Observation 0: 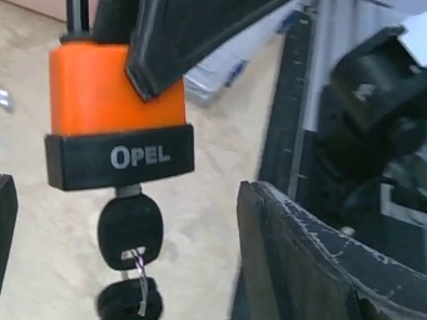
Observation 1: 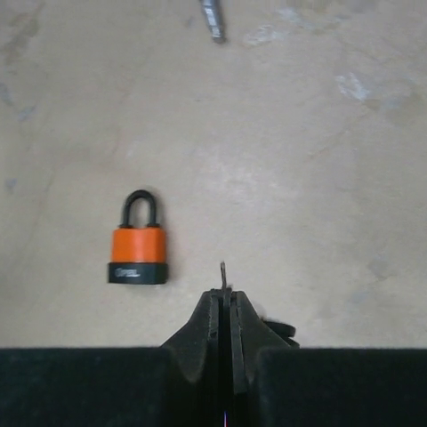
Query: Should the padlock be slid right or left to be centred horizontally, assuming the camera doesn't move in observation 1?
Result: right
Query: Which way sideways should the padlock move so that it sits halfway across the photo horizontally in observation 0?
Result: right
